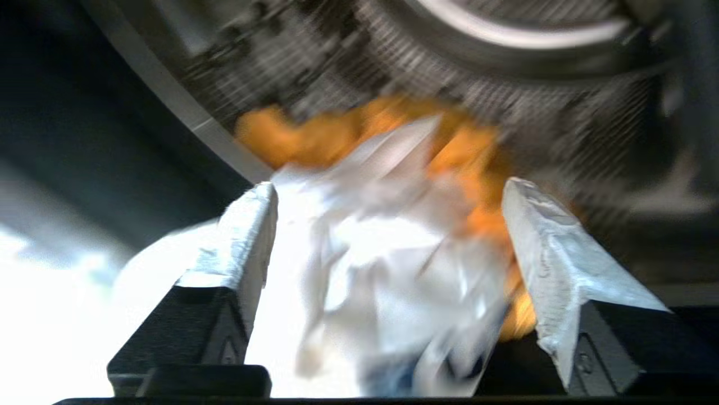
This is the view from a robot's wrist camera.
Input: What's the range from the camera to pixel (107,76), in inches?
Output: It's roughly 8.8 in from the lens.
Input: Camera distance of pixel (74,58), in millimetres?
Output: Looks like 211 mm.
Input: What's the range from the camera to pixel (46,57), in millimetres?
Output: It's roughly 202 mm from the lens.
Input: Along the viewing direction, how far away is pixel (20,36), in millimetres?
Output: 193 mm.
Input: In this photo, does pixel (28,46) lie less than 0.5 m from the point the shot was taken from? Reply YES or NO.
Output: YES
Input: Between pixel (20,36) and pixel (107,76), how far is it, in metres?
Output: Around 0.040 m.
